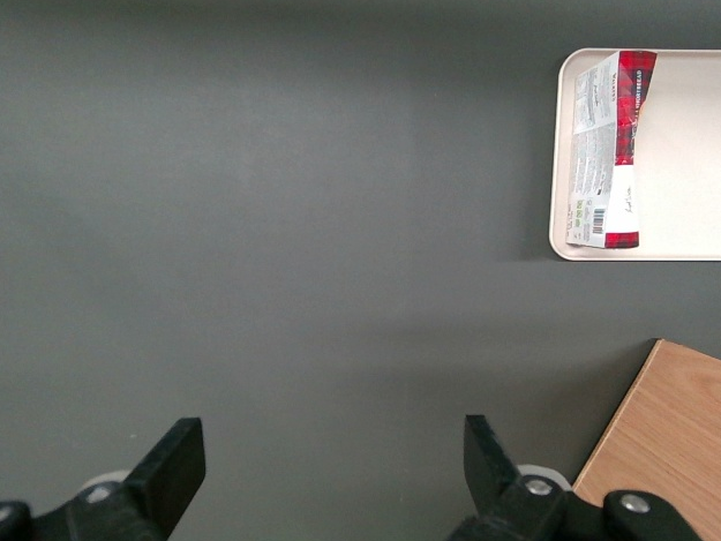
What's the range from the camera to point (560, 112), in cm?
56.6 centimetres

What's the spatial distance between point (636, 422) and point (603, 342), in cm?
10.9 centimetres

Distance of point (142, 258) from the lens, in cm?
58.6 centimetres

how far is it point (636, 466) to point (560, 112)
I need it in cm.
45.3 centimetres

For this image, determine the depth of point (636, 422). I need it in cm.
57.6 centimetres

